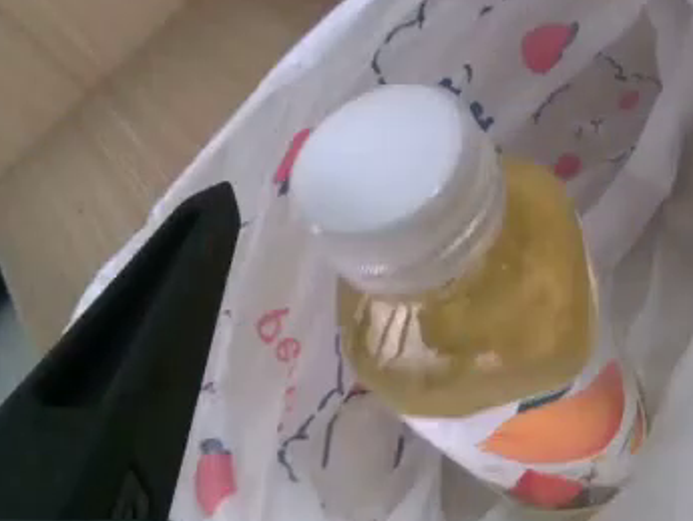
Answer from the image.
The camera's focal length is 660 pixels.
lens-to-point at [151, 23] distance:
0.57 m.
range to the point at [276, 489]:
0.24 m.
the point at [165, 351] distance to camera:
0.10 m.
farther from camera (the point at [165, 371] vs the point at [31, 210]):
The point at [31, 210].
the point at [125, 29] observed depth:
0.56 m.
